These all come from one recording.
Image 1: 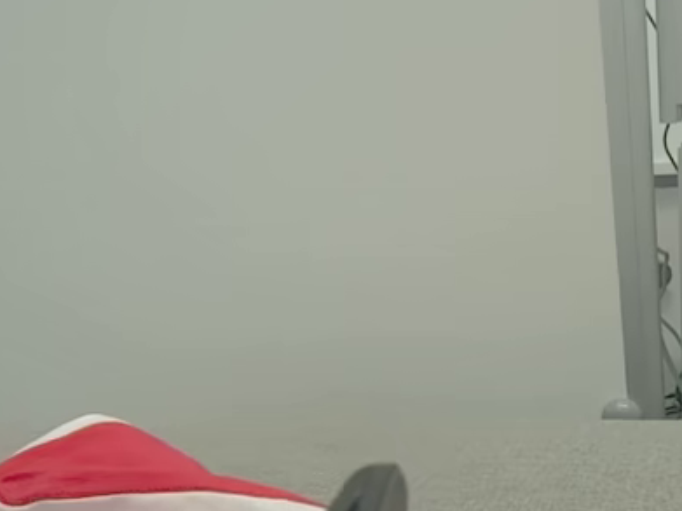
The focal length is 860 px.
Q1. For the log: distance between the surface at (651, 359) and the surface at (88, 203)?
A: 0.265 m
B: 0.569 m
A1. B

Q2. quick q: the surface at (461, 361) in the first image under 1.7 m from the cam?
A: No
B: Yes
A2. B

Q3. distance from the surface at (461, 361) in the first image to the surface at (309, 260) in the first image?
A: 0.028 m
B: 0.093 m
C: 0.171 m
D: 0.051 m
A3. C

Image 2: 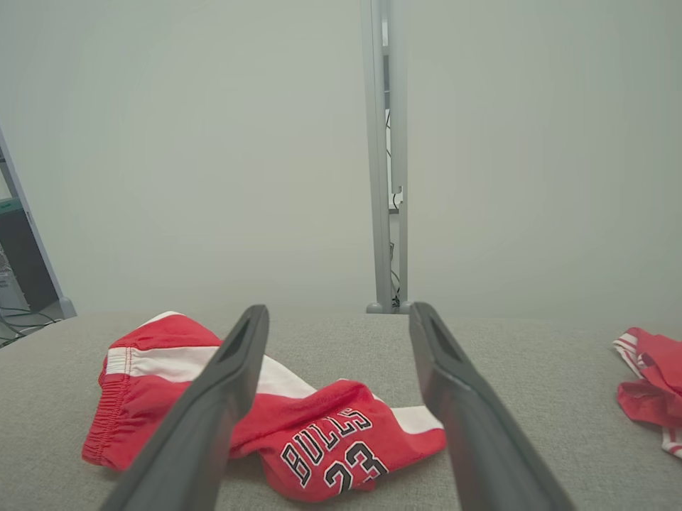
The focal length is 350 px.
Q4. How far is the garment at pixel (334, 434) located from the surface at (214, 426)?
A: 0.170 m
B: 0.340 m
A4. A

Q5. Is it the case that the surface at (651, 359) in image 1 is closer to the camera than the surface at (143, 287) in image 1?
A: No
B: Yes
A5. B

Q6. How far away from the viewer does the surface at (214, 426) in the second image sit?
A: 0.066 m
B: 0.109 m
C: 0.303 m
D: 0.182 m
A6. A

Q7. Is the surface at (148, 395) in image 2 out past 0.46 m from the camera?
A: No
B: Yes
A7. A

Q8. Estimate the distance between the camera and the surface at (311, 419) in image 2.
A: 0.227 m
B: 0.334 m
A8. A

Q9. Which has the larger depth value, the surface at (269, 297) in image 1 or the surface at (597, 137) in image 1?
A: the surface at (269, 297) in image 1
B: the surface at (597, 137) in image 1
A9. A

